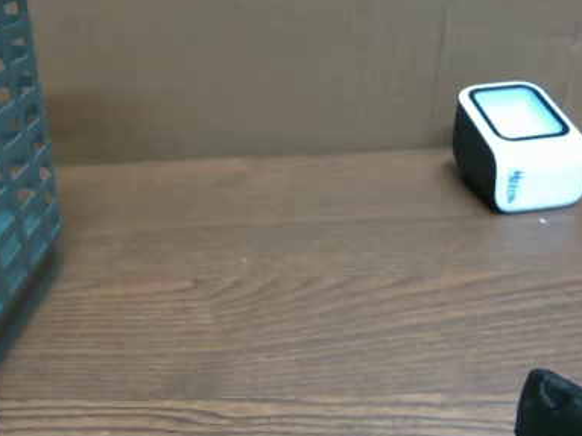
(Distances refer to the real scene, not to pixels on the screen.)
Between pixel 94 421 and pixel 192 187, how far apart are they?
30.9cm

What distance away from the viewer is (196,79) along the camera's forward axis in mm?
583

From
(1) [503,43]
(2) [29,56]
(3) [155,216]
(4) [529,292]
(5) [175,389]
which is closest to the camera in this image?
(5) [175,389]

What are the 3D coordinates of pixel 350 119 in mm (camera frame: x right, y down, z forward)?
(70, -119, 607)

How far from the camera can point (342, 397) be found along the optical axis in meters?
0.298

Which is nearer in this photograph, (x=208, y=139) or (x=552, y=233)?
(x=552, y=233)

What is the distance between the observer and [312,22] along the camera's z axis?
0.553m

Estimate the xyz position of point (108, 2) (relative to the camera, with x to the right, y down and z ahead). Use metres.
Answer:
(-0.205, -0.243, 0.539)

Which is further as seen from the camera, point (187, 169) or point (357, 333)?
point (187, 169)

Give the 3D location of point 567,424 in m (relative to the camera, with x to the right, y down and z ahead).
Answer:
(0.042, 0.032, 0.079)

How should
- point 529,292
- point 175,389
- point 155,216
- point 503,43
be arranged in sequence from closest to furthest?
1. point 175,389
2. point 529,292
3. point 155,216
4. point 503,43

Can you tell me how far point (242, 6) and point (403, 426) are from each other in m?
0.454

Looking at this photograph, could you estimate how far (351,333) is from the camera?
34.4cm

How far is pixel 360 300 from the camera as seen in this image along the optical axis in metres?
0.375

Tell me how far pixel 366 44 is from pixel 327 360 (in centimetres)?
38.1

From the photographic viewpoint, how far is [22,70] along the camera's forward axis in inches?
12.86

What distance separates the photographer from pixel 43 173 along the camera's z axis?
1.219 feet

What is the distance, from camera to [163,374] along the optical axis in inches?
12.36

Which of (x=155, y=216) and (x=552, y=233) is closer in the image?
(x=552, y=233)

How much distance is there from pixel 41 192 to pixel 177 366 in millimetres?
169

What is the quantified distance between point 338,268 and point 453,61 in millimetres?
309

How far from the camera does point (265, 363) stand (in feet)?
1.054

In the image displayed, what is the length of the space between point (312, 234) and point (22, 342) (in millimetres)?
254
